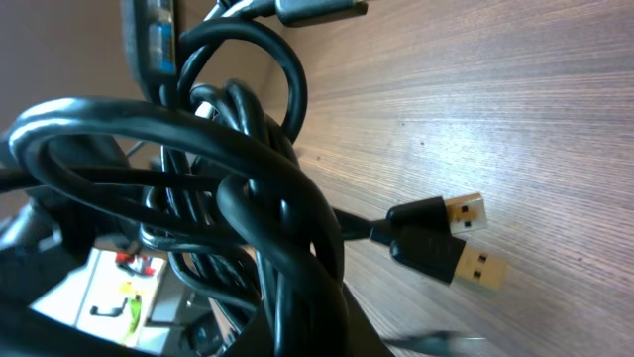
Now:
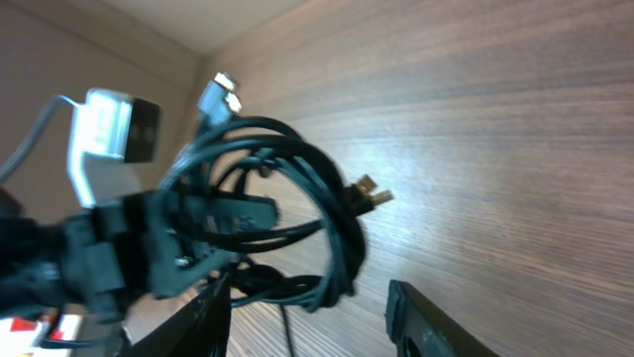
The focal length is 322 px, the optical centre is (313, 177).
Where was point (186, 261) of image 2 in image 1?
moved
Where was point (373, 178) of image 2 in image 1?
[469, 163]
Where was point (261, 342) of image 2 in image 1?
hidden
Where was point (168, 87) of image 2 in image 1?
[252, 52]
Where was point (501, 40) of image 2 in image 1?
out of view
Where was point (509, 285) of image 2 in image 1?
out of view
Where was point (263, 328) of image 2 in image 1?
hidden
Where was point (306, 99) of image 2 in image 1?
[395, 69]
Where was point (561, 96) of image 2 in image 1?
out of view
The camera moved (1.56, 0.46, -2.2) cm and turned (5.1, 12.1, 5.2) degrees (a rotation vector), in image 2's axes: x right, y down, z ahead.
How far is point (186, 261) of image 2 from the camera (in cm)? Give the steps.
In image 1: it moved, so can't triangulate
Depth by eye: about 19.5 cm
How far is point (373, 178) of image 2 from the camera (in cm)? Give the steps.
In image 1: (469, 163)
Lens distortion: small
Without the rotation = (469, 163) rotated by (-5.1, -12.1, -5.2) degrees = (391, 182)
Parallax in x = 391 - 373 = 18 px
Pixels from centre = 391 - 313 = 78 px
Depth = (focal length * move right - pixels from centre * move ahead) / parallax = (322 * 1.56 - 78 * (-2.2)) / 18 = (502.32 - (-171.6)) / 18 = 673.92 / 18 = 37.4 cm
